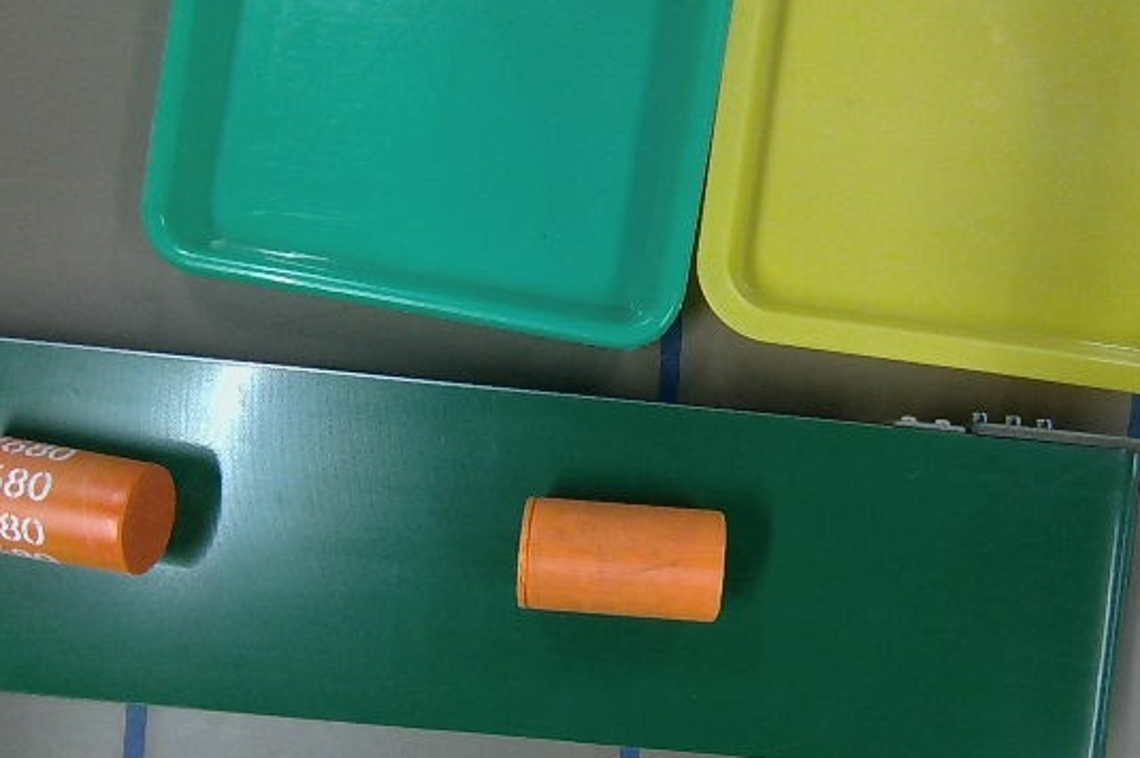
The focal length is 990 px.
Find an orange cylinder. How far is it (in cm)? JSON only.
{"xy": [45, 503], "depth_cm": 39.1}
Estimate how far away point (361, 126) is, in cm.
47.4
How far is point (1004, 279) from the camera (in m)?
0.488
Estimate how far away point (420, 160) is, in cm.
47.6
